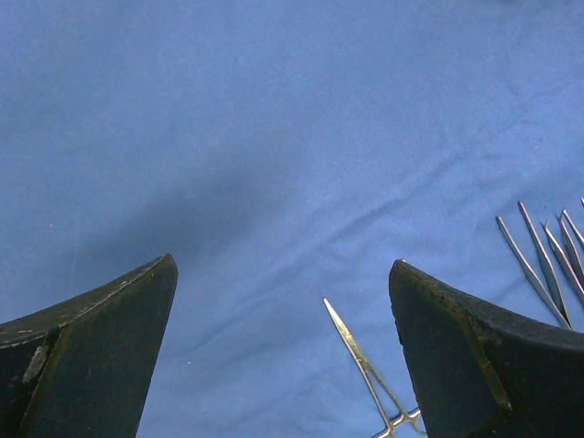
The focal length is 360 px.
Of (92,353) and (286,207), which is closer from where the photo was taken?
(92,353)

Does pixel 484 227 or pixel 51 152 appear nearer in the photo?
pixel 51 152

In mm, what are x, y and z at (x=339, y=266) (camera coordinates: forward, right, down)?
(261, 34, 35)

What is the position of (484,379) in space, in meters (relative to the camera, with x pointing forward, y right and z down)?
(0.077, 0.041, 0.034)

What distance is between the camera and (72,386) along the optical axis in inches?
3.04

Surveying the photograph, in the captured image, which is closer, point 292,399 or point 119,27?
point 119,27

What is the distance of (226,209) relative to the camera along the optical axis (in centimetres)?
24.4

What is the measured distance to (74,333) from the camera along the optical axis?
0.255 feet

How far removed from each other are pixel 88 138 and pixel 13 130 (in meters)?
0.045

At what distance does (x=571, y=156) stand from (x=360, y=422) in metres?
0.259

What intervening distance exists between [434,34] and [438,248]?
14.7cm

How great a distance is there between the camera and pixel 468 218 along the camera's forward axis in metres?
0.266

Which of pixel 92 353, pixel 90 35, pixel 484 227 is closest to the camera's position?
pixel 92 353

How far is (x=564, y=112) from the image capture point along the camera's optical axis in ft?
0.848

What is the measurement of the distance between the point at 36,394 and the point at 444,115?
0.855ft

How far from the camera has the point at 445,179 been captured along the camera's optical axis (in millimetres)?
258

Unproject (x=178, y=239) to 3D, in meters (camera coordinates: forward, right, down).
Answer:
(0.243, -0.077, 0.014)

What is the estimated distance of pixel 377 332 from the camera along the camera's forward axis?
0.276 meters

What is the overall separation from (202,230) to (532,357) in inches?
8.24

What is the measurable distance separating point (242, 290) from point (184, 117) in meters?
0.123

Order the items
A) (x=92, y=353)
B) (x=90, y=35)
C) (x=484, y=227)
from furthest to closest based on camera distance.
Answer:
(x=484, y=227), (x=90, y=35), (x=92, y=353)

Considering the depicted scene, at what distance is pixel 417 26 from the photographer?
237mm

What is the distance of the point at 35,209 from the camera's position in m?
0.228
